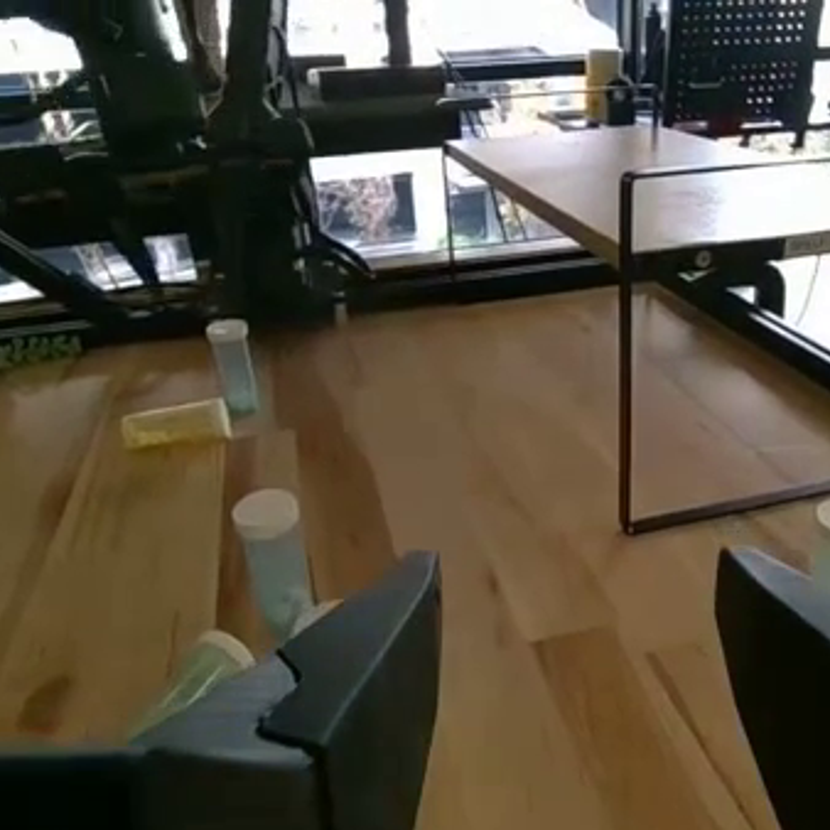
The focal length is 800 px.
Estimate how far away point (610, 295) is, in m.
0.76
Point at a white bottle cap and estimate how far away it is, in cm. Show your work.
Position in the image: (268, 507)
Endpoints: (236, 528), (296, 499)
Size in the image = sqrt((296 - 236)^2 + (528 - 499)^2) = 67 px
True size: about 2.7 cm
Depth = focal length * true size / size in the image = 800 * 2.7 / 67 = 32.2 cm
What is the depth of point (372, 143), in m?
1.07
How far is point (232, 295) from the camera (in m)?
0.68
